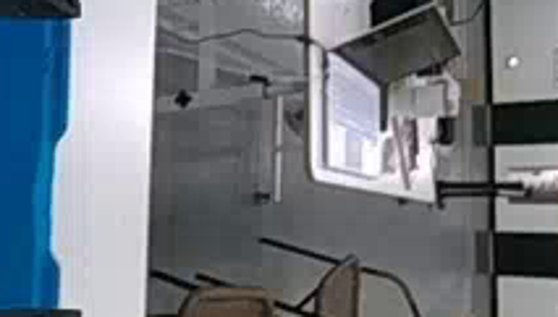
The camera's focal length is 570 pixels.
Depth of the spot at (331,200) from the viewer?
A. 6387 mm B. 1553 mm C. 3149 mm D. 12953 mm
C. 3149 mm
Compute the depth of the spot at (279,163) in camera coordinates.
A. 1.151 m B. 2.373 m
B. 2.373 m
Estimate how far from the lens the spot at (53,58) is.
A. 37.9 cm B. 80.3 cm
A. 37.9 cm
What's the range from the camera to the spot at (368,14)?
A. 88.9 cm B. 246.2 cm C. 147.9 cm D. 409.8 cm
C. 147.9 cm
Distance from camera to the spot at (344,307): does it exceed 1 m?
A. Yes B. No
A. Yes
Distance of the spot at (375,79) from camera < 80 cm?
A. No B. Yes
A. No
